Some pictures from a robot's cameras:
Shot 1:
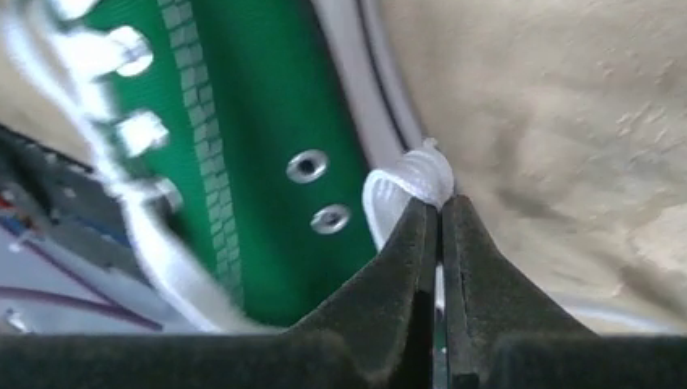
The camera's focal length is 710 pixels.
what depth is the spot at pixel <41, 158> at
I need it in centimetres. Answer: The camera is 42.6 centimetres from the spot at pixel <41, 158>.
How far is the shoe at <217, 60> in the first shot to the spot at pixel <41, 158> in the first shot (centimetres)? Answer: About 32.0 centimetres apart.
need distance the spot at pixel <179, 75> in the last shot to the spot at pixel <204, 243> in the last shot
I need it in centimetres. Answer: About 3.9 centimetres.
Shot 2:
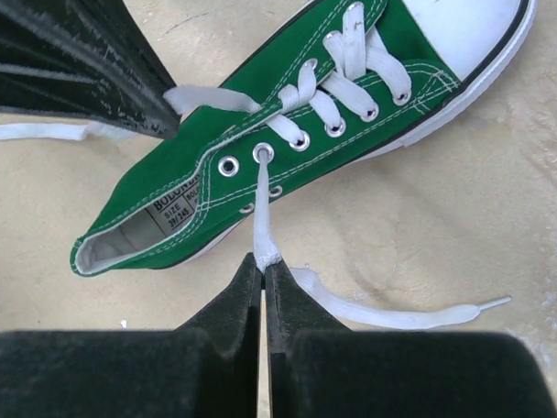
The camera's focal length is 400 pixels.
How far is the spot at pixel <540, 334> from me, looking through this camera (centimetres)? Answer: Approximately 22.4 centimetres.
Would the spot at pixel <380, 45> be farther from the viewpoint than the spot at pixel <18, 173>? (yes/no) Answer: No.
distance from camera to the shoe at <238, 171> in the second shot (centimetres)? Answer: I'd estimate 18.9 centimetres.
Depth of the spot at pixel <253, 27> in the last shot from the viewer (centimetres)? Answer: Looks like 24.2 centimetres.
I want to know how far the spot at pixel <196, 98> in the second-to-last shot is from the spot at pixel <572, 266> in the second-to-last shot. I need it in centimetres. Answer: Roughly 11.8 centimetres in a straight line.
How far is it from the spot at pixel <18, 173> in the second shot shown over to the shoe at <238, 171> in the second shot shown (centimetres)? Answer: About 19.5 centimetres.
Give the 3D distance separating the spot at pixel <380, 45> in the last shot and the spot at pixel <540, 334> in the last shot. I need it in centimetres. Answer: Estimated: 18.1 centimetres.
